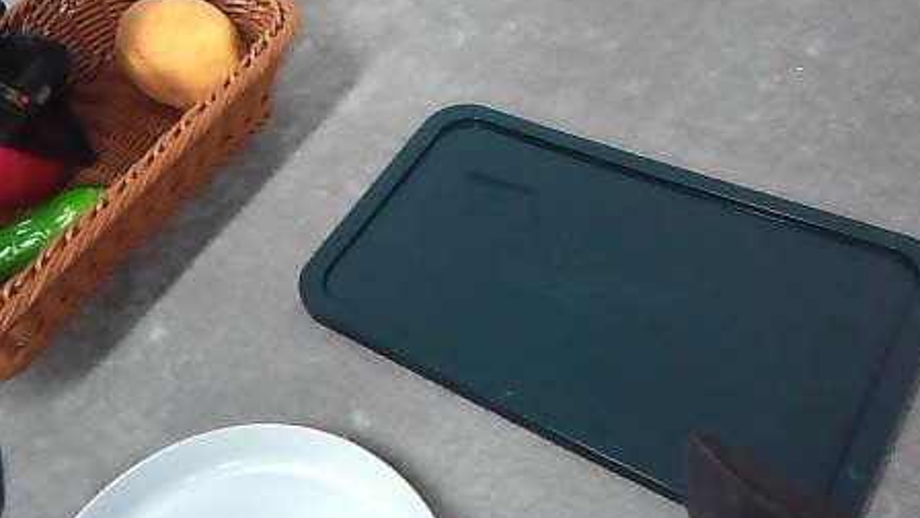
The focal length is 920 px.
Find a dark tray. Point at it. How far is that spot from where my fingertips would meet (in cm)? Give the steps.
Where the fingertips would meet: pixel (350, 468), depth ≈ 12.3 cm
Dark tray: pixel (629, 305), depth ≈ 42.8 cm
Ahead = object depth - fingertip depth = 42.8 - 12.3 = 30.5 cm
Right of the fingertips ≈ 13.1 cm
Down from the fingertips ≈ -0.2 cm
Total distance = √(ahead² + right² + down²) = √(30.5² + 13.1² + (-0.2)²) = 33.2 cm
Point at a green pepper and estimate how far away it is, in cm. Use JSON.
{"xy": [1, 253], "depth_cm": 48.8}
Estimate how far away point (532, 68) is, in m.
0.546
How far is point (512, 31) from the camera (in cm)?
57.2
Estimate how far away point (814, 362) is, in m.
0.391
